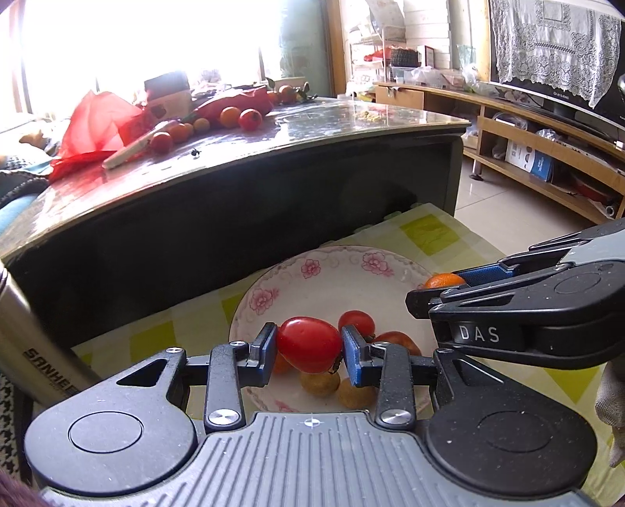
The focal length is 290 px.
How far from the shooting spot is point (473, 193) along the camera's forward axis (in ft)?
3.52

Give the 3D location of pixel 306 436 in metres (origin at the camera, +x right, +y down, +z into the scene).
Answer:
(-0.001, 0.038, 0.055)

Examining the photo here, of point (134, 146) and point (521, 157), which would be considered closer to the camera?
point (134, 146)

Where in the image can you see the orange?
(444, 280)

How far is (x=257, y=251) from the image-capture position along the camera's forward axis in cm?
30.3

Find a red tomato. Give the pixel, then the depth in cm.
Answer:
(309,344), 13.3 cm

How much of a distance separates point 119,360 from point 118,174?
206 millimetres

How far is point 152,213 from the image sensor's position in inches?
8.71

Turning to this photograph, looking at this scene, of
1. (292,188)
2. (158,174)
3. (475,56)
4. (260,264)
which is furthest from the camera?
(475,56)

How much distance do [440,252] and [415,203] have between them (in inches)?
3.67

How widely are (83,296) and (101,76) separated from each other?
103.08 inches

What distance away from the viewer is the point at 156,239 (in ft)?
0.78

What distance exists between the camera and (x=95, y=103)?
1.143ft

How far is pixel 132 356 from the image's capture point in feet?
0.81

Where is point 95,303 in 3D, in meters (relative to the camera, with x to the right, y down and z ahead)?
(-0.223, 0.042, 0.241)

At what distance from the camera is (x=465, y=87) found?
1132mm

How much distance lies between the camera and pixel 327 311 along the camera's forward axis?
0.26 meters

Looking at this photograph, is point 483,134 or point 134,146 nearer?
point 134,146

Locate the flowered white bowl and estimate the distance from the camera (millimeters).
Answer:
(332,269), 284 millimeters

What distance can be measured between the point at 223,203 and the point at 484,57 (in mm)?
1482
